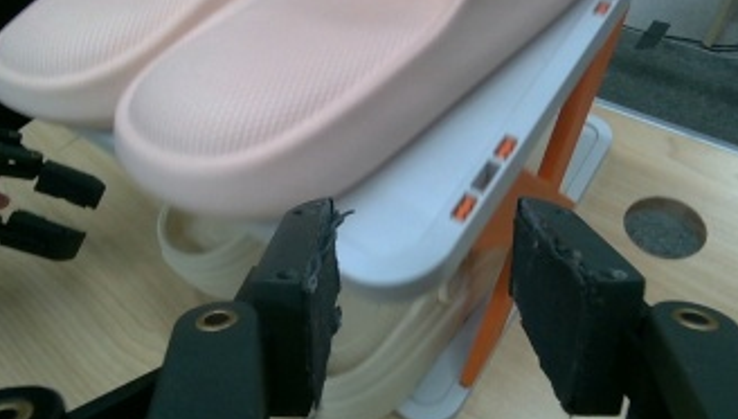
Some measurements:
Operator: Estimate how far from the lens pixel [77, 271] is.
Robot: It's roughly 15.1 in from the lens.
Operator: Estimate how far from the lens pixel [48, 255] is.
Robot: It's roughly 12.0 in from the lens.
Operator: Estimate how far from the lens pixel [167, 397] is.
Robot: It's roughly 2.2 in from the lens.
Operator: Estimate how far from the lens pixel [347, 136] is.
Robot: It's roughly 5.7 in from the lens.
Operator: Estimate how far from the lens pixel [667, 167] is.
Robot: It's roughly 13.5 in from the lens.
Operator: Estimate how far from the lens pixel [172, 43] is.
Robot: It's roughly 7.4 in from the lens.
